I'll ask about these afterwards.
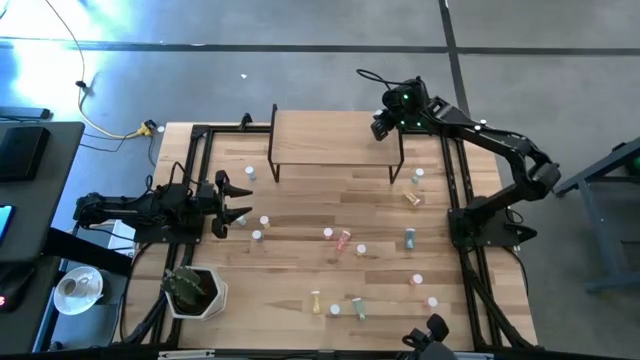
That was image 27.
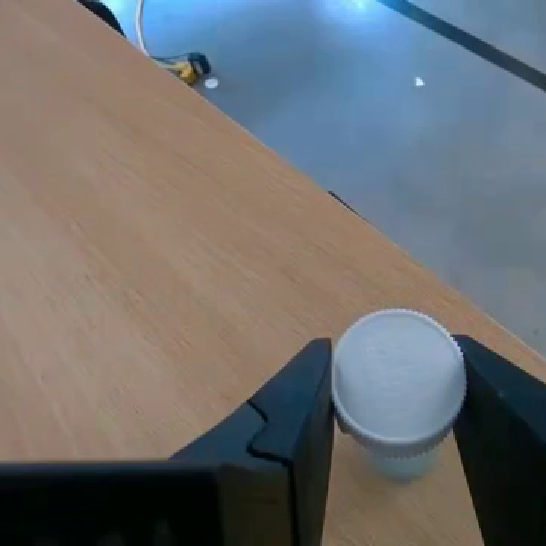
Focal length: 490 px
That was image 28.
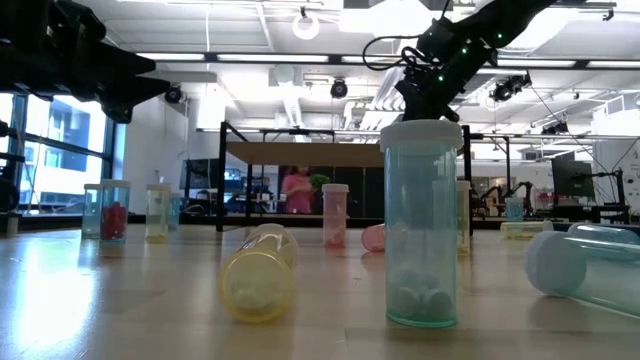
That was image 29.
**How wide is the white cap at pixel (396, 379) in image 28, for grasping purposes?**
25 millimeters

